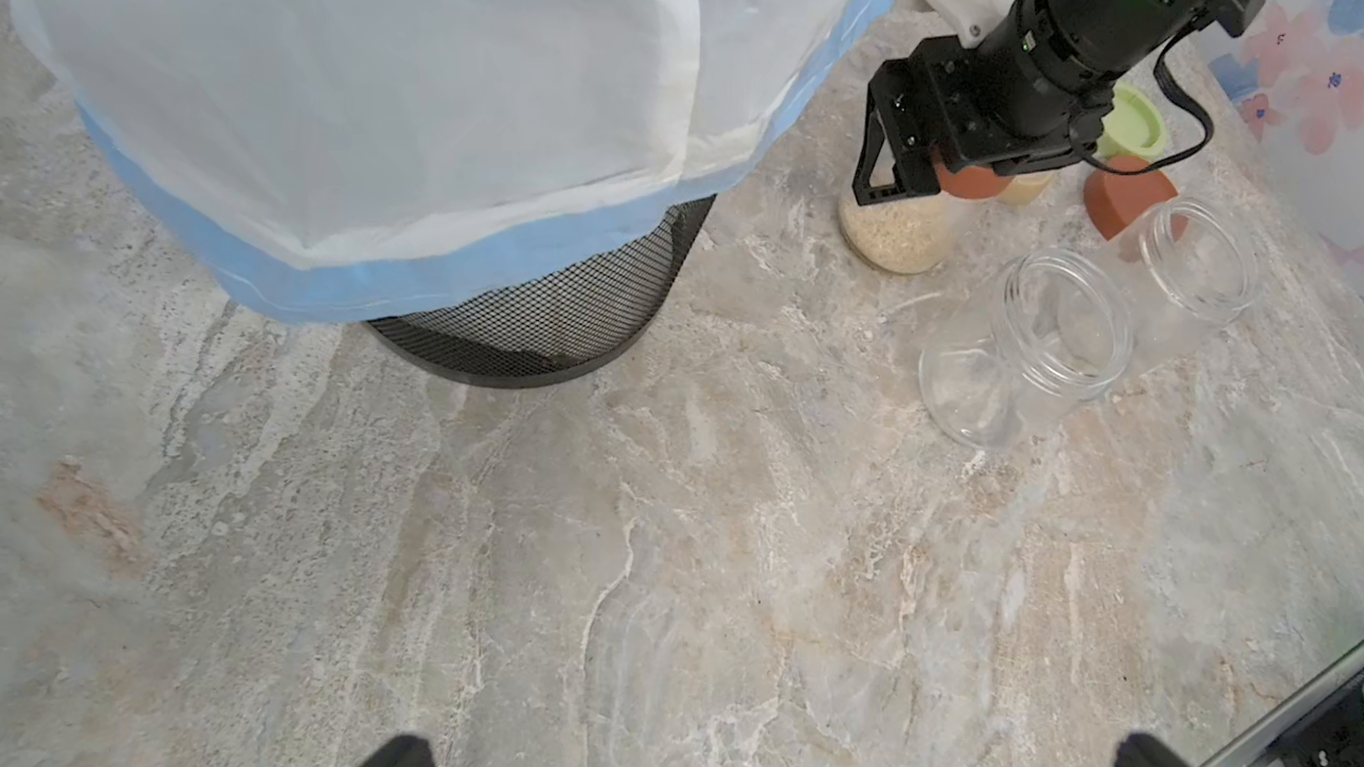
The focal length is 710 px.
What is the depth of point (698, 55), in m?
0.155
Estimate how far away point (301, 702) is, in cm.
29.7
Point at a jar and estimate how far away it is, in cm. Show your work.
Location: (1056, 289)
Opposite edges: (942, 428), (1111, 280)
Size in the image = √((1111 - 942)² + (428 - 280)²) = 225 px
True size ≈ 12.7 cm
Distance from the camera = focal length · true size / size in the image = 710 · 12.7 / 225 = 40.1 cm
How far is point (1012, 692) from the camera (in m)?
0.397
